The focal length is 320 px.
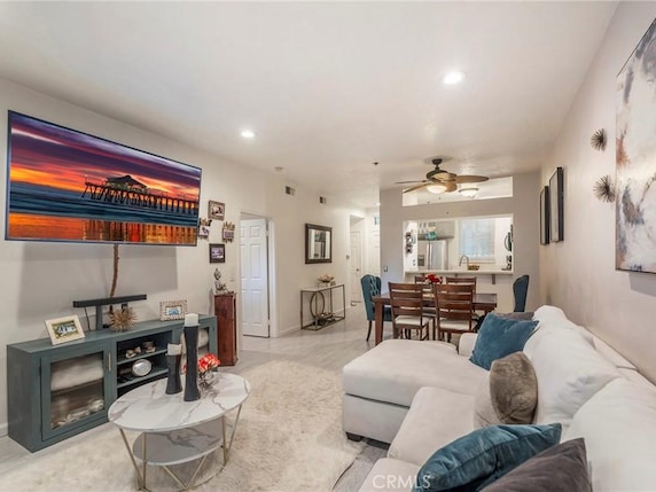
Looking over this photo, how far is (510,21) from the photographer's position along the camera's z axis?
5.84 feet

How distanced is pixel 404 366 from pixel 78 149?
9.52 feet

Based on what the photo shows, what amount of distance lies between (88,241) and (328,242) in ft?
15.4

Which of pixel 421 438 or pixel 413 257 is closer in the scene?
pixel 421 438

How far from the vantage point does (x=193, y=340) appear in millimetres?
2037

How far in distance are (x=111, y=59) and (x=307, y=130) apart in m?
1.70

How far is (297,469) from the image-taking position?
6.47 ft

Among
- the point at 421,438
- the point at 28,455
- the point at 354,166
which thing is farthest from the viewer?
the point at 354,166

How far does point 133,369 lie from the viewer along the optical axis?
270cm

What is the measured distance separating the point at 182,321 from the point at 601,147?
3.70 metres

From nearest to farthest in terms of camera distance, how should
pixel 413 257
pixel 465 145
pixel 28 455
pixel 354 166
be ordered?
1. pixel 28 455
2. pixel 465 145
3. pixel 354 166
4. pixel 413 257

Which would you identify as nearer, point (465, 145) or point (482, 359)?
point (482, 359)

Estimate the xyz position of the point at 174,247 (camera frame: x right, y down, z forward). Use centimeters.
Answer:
(-170, 1, 366)

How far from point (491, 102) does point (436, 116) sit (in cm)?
47

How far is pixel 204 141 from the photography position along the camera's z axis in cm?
373

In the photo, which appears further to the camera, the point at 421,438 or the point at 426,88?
the point at 426,88

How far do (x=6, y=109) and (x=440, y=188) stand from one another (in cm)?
437

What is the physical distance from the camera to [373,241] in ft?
29.7

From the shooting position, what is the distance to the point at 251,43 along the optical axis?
6.50 feet

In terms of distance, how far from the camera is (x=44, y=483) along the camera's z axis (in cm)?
193

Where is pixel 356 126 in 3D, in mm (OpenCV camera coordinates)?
(288, -1205, 3269)

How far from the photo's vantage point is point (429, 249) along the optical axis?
8.34 metres

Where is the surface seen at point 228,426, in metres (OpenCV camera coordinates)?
(-0.72, 1.31, 2.38)
